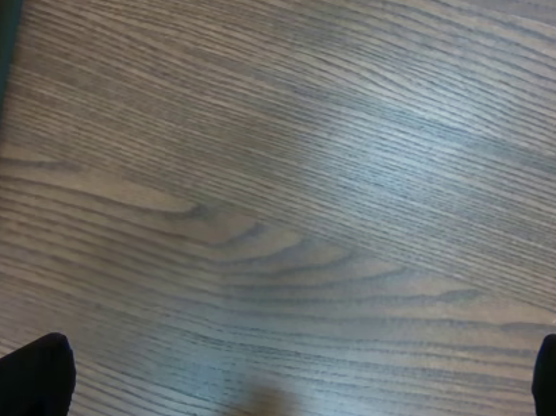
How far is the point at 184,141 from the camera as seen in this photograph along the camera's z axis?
0.27 meters

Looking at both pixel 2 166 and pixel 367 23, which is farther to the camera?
pixel 2 166

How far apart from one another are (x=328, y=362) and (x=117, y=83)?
8.55 inches

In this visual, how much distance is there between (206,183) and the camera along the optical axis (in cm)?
27.2

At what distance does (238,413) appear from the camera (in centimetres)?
28.2

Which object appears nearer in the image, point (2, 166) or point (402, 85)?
point (402, 85)

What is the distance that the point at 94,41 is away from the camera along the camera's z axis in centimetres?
27.1

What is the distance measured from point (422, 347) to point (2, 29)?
317 mm

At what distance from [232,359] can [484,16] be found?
0.26m

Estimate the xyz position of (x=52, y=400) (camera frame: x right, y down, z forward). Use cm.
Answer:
(-4.6, 3.9, 9.1)

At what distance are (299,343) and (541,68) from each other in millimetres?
223

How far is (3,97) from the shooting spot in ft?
0.91

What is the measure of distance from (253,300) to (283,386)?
59mm

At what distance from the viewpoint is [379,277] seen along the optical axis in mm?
269

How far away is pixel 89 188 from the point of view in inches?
10.95

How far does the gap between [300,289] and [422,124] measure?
0.12m

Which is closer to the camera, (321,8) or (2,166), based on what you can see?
(321,8)

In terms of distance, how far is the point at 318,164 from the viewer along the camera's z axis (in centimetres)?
26.7

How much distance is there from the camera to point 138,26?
0.881 ft

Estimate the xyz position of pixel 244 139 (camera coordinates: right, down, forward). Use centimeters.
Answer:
(-2.0, -4.2, 26.9)

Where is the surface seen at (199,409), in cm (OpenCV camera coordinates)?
(-5.0, 13.0, 28.4)
